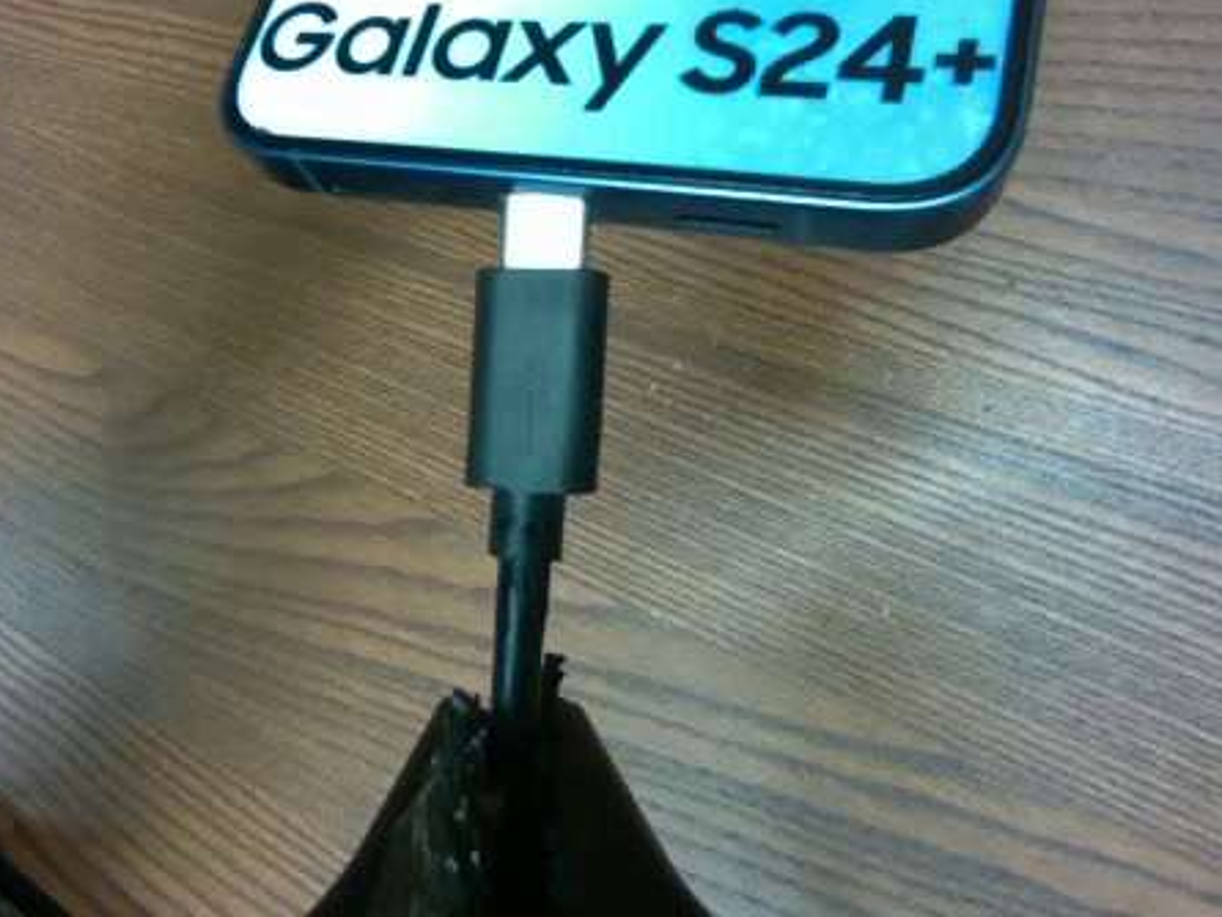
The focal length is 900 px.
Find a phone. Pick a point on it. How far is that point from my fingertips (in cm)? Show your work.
Where the fingertips would meet: at (531, 746), depth ≈ 9.5 cm
Phone: at (751, 80), depth ≈ 8.6 cm
Forward = object depth - fingertip depth = 8.6 - 9.5 = -0.9 cm
Right of the fingertips ≈ 2.1 cm
Down from the fingertips ≈ -6.8 cm
Straight-line distance = √(forward² + right² + down²) = √((-0.9)² + 2.1² + (-6.8)²) = 7.2 cm
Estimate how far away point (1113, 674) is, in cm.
23.7
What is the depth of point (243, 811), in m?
0.33
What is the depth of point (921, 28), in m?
0.08
